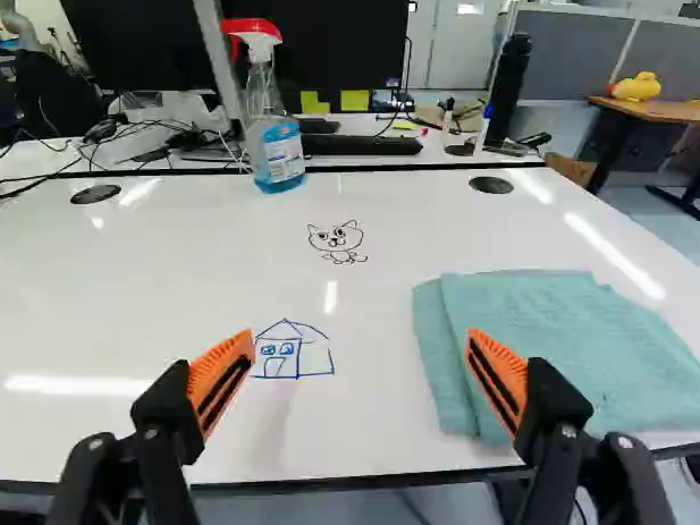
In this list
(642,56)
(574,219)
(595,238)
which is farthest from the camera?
(642,56)

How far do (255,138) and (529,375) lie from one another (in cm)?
54.3

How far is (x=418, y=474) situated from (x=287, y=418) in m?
0.106

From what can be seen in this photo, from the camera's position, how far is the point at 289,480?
0.592ft

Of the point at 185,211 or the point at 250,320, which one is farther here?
the point at 185,211

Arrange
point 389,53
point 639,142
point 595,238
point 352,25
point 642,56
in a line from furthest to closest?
1. point 639,142
2. point 642,56
3. point 389,53
4. point 352,25
5. point 595,238

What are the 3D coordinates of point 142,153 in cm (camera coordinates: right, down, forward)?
(-54.0, -28.3, 72.2)

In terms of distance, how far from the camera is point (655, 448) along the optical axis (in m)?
0.182

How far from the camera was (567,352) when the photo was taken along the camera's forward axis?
241 mm

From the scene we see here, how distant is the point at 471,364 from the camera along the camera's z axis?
0.552 ft

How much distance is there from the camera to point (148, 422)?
0.331 ft

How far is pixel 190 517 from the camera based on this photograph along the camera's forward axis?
75 mm

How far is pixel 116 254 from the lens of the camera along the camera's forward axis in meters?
0.399

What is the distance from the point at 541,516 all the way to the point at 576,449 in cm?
3.3

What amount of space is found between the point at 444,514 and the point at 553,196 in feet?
2.768

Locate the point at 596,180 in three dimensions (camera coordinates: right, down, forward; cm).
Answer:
(186.1, -61.8, 200.3)

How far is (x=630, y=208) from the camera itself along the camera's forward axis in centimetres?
211.0

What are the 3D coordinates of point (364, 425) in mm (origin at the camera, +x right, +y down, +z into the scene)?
(12, 130, 208)

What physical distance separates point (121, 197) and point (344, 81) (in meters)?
0.565

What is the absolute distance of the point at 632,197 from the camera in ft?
7.433

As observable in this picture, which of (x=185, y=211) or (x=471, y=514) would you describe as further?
(x=471, y=514)

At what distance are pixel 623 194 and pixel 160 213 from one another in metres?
3.323

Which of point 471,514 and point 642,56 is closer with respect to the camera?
point 471,514
